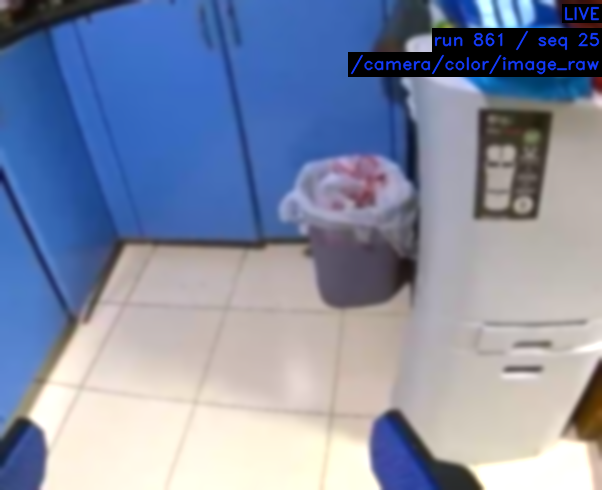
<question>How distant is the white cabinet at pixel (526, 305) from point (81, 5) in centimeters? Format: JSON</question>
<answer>{"answer_cm": 113.8}</answer>
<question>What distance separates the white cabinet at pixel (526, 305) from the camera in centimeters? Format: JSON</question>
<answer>{"answer_cm": 60.3}</answer>
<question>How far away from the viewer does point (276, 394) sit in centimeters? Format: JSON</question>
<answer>{"answer_cm": 101.5}</answer>
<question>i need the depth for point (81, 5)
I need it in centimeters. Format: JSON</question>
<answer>{"answer_cm": 101.6}</answer>
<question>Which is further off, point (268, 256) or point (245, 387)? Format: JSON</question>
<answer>{"answer": "point (268, 256)"}</answer>
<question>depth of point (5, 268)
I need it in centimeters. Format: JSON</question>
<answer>{"answer_cm": 93.1}</answer>
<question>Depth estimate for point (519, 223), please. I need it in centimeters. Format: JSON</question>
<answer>{"answer_cm": 52.4}</answer>
